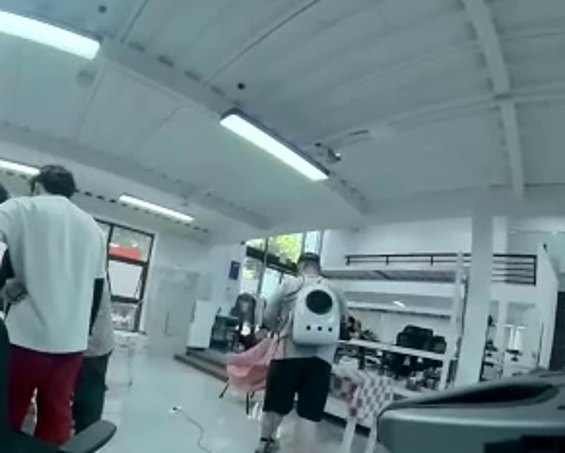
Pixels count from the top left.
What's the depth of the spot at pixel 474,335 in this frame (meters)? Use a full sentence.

From the viewpoint of this photo, the spot at pixel 474,335 is 2.697m away.

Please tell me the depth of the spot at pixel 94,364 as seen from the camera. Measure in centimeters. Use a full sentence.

The distance from the camera to the spot at pixel 94,364 is 151.5cm.

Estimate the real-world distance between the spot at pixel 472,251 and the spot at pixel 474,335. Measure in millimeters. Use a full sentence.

The Euclidean distance from the spot at pixel 472,251 to the spot at pixel 474,335 measures 879mm.

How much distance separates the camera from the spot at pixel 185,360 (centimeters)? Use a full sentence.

The spot at pixel 185,360 is at a depth of 484.6cm.

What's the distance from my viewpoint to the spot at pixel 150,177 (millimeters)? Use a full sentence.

Seen from the camera, the spot at pixel 150,177 lies at a depth of 3872mm.

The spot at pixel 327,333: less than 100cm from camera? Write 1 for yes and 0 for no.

0

